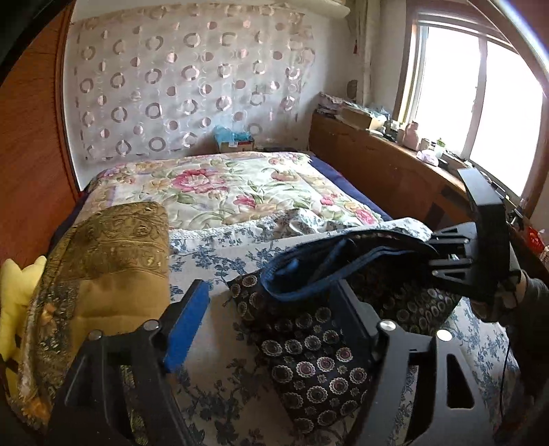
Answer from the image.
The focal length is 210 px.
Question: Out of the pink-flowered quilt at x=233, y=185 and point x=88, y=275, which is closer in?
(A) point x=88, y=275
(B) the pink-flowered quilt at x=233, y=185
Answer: A

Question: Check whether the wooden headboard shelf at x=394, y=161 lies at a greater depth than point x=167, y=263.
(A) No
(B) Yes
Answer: B

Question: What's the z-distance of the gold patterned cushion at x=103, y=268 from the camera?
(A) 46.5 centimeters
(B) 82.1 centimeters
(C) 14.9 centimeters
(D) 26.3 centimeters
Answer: C

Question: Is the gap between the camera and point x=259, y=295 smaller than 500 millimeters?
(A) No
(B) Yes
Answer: B

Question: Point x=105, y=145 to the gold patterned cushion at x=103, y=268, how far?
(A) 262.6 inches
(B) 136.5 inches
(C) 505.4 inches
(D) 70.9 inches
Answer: D

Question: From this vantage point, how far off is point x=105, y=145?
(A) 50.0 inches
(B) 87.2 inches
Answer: A

